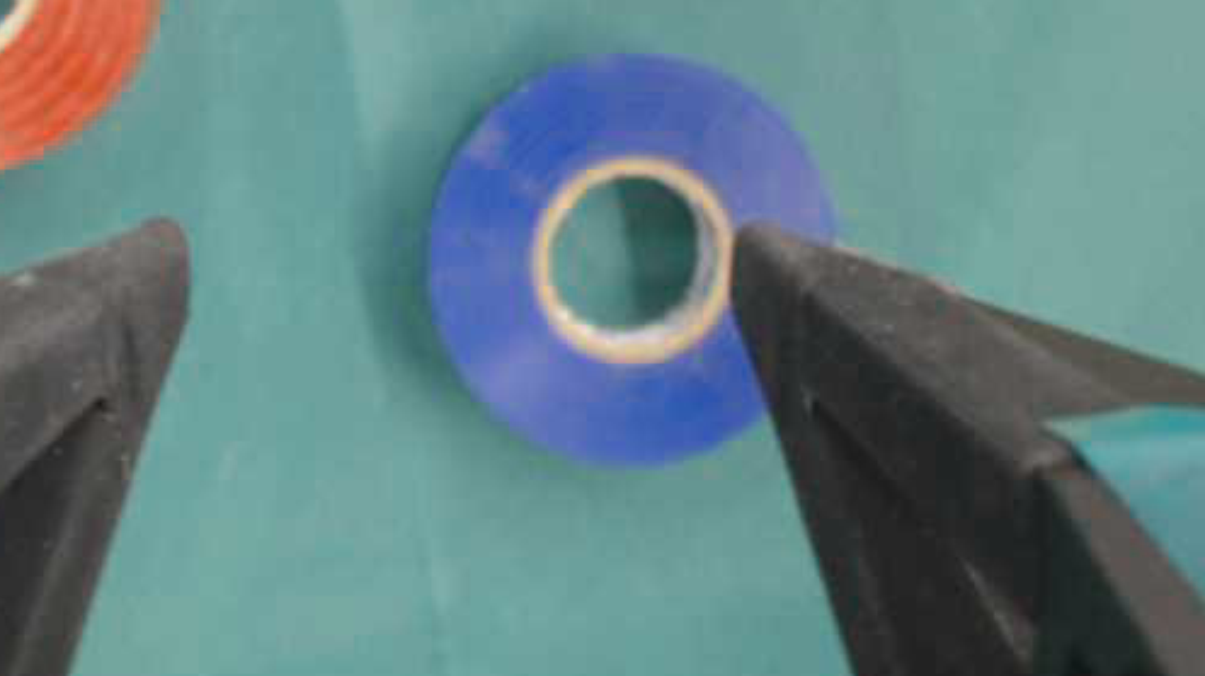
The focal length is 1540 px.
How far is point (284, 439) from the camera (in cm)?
29.6
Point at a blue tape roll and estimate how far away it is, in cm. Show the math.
Pixel: (646, 396)
Endpoints: (545, 444), (695, 63)
Size in pixels = √((695 − 545)² + (444 − 63)²) = 409 px
Actual size ≈ 7.3 cm
Depth = focal length × actual size ÷ size in pixels = 1540 × 7.3 ÷ 409 = 27.5 cm
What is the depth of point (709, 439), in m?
0.279
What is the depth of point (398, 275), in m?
0.295
